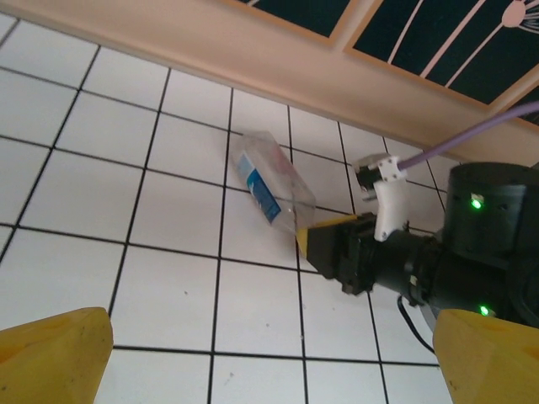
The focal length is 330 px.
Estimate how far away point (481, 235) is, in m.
0.234
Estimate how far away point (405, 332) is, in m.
0.420
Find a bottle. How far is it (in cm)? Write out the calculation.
Position in the image: (285, 199)
Edges: (253, 196), (294, 168)
Size in pixels = sqrt((294 - 253)^2 + (196 - 168)^2) = 50 px
True size: about 6.5 cm
Depth = focal length * true size / size in pixels = 330 * 6.5 / 50 = 42.9 cm
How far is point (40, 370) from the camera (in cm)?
6.7
